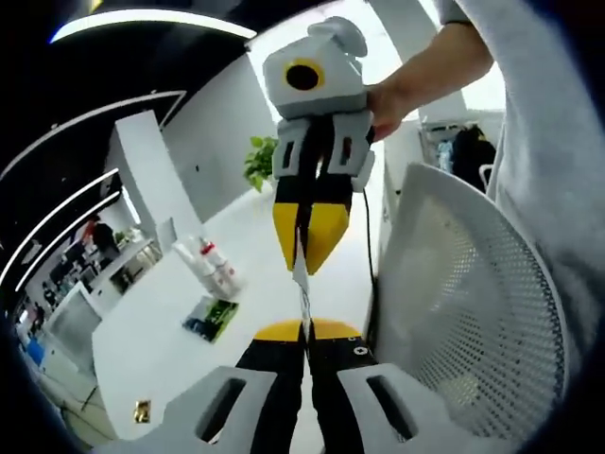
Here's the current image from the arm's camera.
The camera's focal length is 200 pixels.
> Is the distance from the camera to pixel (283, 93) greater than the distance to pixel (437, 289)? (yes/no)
no
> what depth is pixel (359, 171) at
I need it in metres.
0.123 meters
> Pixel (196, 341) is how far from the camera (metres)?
0.338 meters
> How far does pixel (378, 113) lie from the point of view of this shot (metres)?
0.165 meters
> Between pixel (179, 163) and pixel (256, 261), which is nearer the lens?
pixel (256, 261)
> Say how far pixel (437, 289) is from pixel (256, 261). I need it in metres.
0.487 meters
